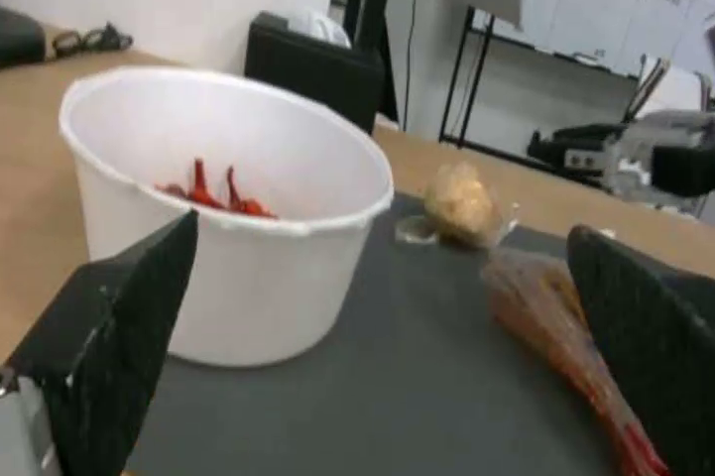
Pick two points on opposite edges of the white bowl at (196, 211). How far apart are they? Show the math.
True size ≈ 17.4 cm
Opposite edges: (77, 169), (355, 267)
Size in pixels = sqrt((355 - 77)^2 + (267 - 169)^2) = 295 px
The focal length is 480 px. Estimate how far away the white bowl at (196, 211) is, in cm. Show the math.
Distance = focal length * true size / size in pixels = 480 * 17.4 / 295 = 28.3 cm
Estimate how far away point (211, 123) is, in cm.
44.1
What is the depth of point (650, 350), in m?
0.093
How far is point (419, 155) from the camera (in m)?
0.762
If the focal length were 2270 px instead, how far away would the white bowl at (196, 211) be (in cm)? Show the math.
Distance = focal length * true size / size in pixels = 2270 * 17.4 / 295 = 133.9 cm
